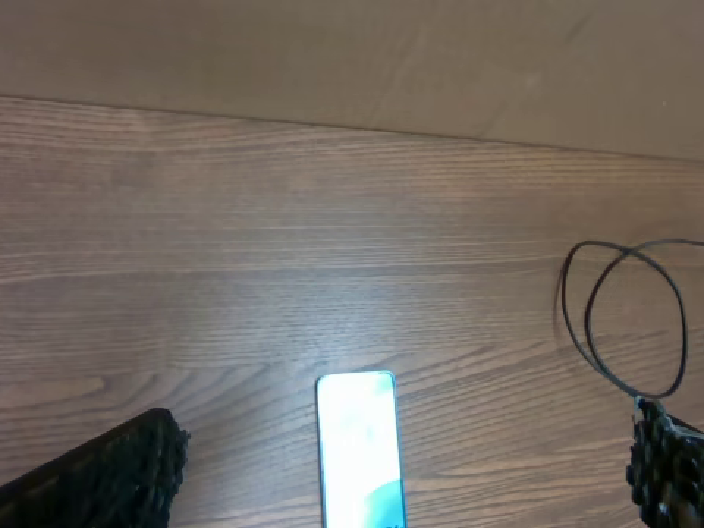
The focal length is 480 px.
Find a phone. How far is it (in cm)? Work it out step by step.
Pixel: (357, 395)
Edge pixels: (321, 453), (400, 448)
Apparent size = √((400 - 321)² + (453 - 448)²) = 79 px
Physical size ≈ 7.5 cm
Depth = focal length · physical size / apparent size = 480 · 7.5 / 79 = 45.6 cm
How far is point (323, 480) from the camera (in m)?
0.429
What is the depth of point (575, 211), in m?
0.632
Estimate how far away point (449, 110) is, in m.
0.538
